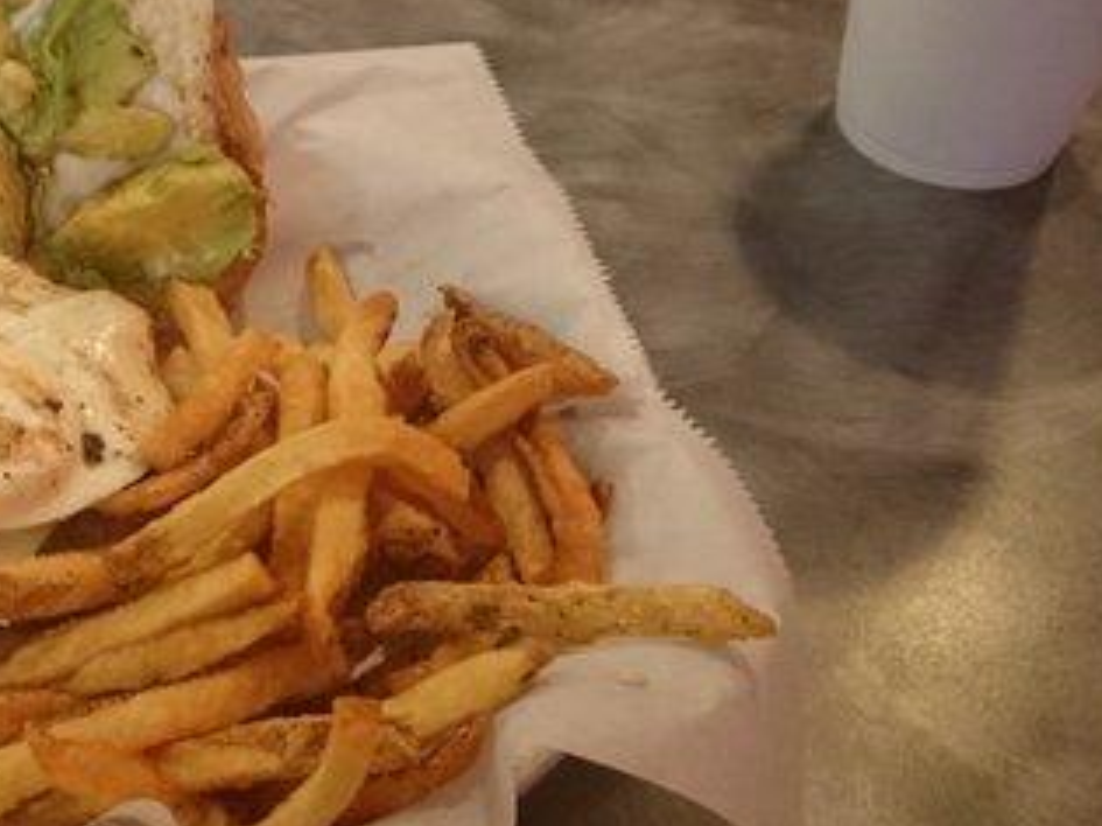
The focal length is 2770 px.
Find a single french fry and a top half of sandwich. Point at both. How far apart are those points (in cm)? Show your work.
Single french fry: pixel (568, 614), depth: about 54.1 cm
Top half of sandwich: pixel (26, 82), depth: about 69.0 cm
Offset across the image: about 16.6 cm
Depth offset = 69.0 - 54.1 = 14.9 cm
Total distance = sqrt(offset across the image^2 + depth offset^2) = sqrt(16.6^2 + 14.9^2) = 22.3 cm
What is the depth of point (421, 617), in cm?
55.2
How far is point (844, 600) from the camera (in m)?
0.626
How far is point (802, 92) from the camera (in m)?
0.808
